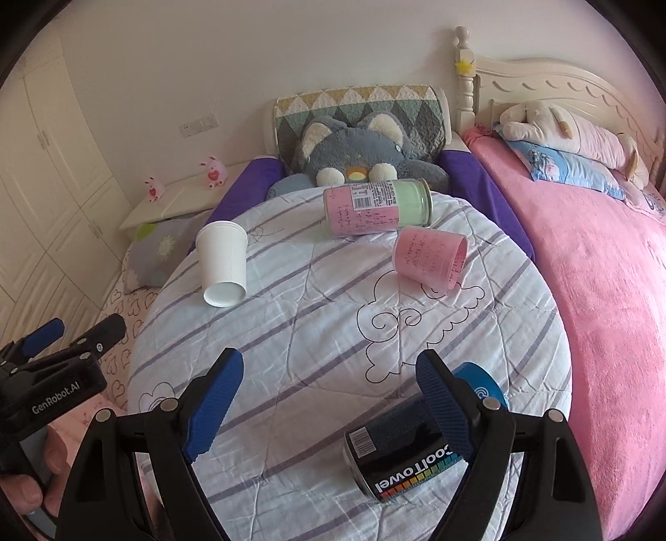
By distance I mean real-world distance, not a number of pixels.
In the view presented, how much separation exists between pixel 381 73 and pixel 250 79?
23.57 inches

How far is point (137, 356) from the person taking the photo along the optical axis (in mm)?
276

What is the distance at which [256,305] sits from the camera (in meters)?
0.30

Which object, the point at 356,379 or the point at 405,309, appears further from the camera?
the point at 405,309

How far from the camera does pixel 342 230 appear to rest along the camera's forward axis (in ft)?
1.04

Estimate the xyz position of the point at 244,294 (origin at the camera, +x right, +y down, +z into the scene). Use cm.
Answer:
(-10.3, 1.1, 30.4)

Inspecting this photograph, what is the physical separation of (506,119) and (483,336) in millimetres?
1033

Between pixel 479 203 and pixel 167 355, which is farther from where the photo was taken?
pixel 479 203

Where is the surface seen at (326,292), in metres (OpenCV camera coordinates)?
(-0.002, 0.008, 0.292)

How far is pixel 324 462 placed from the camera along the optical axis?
0.588 ft

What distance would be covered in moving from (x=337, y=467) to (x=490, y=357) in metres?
0.17

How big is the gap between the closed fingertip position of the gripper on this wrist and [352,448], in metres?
0.07

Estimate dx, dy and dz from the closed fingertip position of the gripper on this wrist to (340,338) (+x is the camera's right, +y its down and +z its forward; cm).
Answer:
(1.1, 1.7, 12.4)

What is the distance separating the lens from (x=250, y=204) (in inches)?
30.61

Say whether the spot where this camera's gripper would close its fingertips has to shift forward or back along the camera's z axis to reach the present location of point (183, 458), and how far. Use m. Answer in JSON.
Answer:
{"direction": "back", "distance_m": 0.080}

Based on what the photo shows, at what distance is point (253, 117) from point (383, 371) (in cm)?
129.0

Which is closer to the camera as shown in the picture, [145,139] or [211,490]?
[211,490]

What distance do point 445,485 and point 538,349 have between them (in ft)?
0.54

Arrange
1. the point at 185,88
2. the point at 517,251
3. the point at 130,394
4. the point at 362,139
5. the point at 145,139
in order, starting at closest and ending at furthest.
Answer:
the point at 130,394 < the point at 517,251 < the point at 362,139 < the point at 185,88 < the point at 145,139

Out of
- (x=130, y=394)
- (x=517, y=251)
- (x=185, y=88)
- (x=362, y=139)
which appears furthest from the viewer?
(x=185, y=88)

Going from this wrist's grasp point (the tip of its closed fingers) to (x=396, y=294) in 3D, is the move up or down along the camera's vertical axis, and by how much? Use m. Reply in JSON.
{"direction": "up", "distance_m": 0.027}

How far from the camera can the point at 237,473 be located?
0.582ft

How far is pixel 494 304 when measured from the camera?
240mm

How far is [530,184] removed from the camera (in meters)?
0.60

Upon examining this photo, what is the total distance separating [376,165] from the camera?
0.78 metres

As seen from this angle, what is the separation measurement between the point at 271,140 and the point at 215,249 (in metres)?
0.85

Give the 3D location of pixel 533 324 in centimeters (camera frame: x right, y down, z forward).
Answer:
(22.4, 4.3, 21.1)
